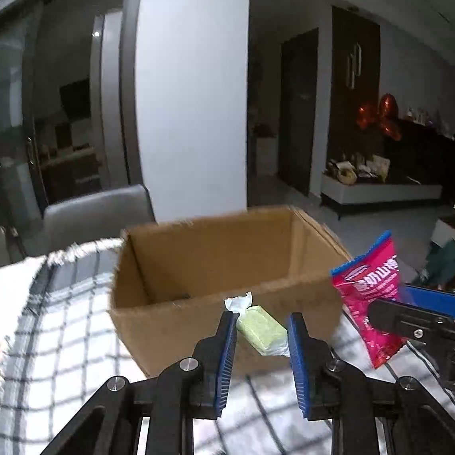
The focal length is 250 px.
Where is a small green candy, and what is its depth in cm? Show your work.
Position in the image: (261, 334)
Edges: (245, 339), (270, 315)
Span in the image = sqrt((270 - 245)**2 + (339 - 315)**2) = 35 px
Real span ~ 1.7 cm
Distance = focal length * real span / span in the image = 250 * 1.7 / 35 = 12.1 cm
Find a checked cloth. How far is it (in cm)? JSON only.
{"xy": [65, 325], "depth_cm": 31.4}
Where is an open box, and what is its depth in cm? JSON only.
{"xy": [225, 261], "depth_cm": 34.5}
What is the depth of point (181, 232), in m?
0.297
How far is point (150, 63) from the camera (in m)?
0.842
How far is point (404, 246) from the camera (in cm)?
196.2
